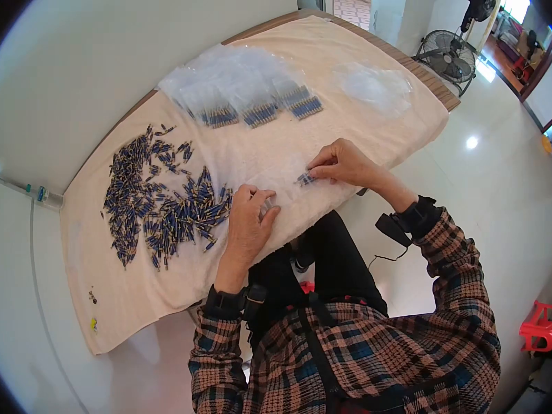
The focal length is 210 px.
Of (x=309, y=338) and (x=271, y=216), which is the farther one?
(x=271, y=216)

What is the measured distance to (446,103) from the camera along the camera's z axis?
371 mm

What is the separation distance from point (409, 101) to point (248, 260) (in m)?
0.489

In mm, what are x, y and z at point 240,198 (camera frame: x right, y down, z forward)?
(-59, -15, 350)

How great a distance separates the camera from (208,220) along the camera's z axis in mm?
396

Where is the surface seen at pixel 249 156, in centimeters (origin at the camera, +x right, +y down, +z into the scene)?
(-5.5, -10.2, 42.2)

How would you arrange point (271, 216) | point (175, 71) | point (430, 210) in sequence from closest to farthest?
point (430, 210) < point (271, 216) < point (175, 71)

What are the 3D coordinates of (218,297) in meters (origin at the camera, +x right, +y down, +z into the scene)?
(-0.092, 0.145, 0.309)

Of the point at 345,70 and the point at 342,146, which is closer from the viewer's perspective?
the point at 342,146

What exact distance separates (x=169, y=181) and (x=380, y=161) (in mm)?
458

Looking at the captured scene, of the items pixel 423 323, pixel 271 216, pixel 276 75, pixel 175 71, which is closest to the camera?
pixel 423 323

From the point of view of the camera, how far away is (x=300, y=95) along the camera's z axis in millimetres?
428

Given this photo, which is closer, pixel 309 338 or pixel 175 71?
pixel 309 338

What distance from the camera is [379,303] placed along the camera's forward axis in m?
0.504

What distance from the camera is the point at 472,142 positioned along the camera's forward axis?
127.2 centimetres

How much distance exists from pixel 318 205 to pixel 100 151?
0.783 m

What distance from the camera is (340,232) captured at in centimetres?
64.2

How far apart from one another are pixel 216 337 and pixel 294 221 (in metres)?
0.244

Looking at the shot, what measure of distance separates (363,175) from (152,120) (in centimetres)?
59.2

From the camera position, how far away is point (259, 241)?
0.336 meters

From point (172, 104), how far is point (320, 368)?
2.249 ft

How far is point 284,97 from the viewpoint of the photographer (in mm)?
427

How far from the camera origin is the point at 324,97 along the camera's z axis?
1.394 feet
